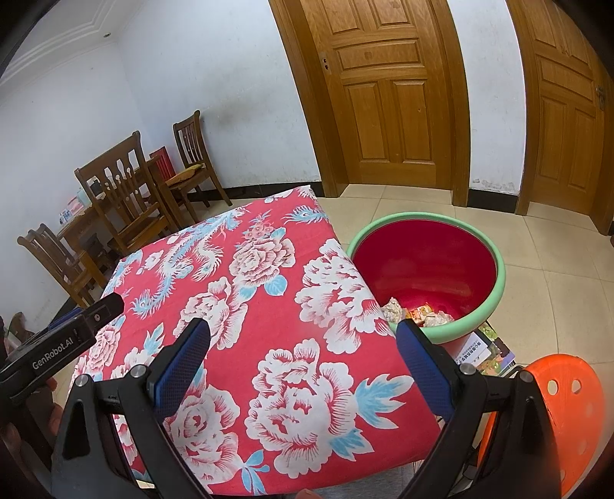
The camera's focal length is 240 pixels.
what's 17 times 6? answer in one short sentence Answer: 17 times 6 is 102.
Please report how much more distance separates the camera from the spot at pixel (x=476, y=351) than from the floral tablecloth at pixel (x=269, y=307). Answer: 3.4 in
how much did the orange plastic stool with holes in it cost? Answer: i can't tell its price from a photo.
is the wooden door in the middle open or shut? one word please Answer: shut
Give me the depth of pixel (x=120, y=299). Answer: 5.8 in
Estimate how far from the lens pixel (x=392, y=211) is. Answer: 52.7 in
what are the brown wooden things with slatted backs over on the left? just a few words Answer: wooden chairs
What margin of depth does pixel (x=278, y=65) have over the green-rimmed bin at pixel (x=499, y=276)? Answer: 35.0 in
